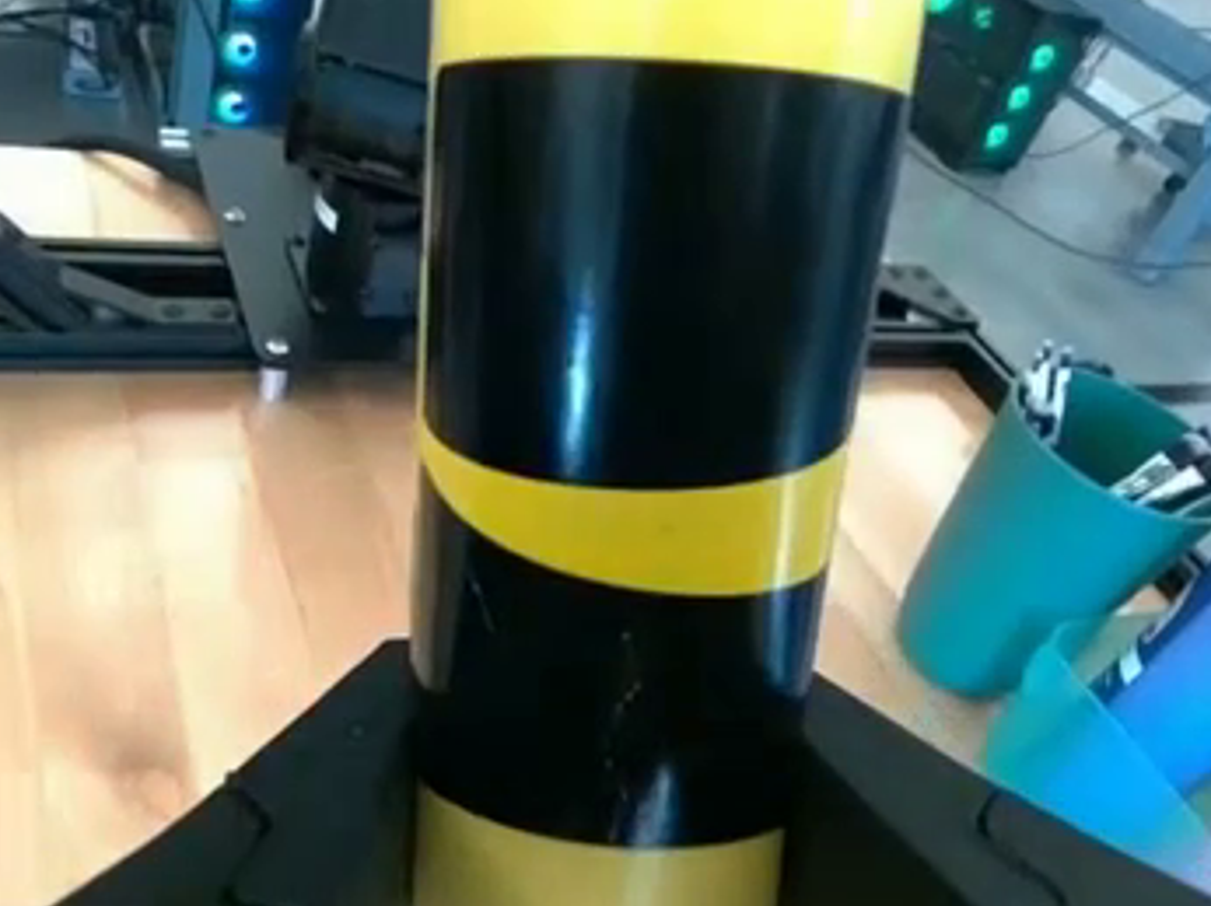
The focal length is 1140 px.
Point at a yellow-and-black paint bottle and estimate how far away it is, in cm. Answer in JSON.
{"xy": [638, 404], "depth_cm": 7.5}
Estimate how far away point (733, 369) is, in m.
0.074
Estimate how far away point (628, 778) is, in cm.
8.2
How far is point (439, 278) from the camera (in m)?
0.082
